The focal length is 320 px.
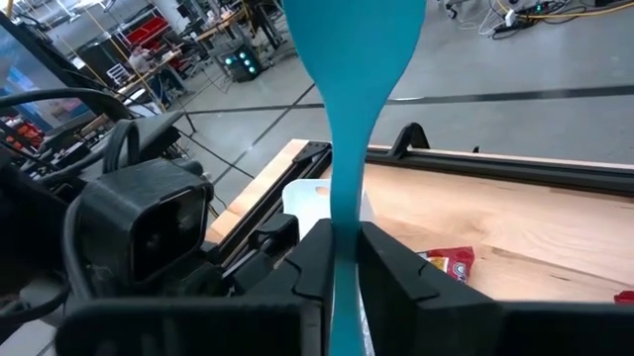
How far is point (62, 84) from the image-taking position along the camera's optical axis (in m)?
0.625

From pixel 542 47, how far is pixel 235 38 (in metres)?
3.764

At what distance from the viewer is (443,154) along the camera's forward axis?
1.499ft

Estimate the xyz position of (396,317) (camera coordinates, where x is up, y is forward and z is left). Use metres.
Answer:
(-0.029, 0.068, -0.017)

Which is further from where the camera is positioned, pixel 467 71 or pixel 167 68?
pixel 167 68

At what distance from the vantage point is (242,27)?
4567 millimetres

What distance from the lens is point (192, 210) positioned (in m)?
0.162

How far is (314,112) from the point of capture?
2.878m

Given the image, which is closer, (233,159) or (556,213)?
(556,213)

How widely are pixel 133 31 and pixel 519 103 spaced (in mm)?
5031

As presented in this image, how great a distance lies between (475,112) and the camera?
1.939 metres

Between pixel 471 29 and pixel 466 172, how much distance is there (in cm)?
291.2

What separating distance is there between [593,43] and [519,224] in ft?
7.483

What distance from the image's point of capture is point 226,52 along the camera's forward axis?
14.683 ft

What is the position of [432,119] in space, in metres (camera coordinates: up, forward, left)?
(0.394, 2.083, -0.748)

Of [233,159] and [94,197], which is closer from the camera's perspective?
[94,197]

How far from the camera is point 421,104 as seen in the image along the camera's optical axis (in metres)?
2.272

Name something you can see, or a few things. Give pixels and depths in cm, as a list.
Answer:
- teal spoon [353,99]: 9.0 cm
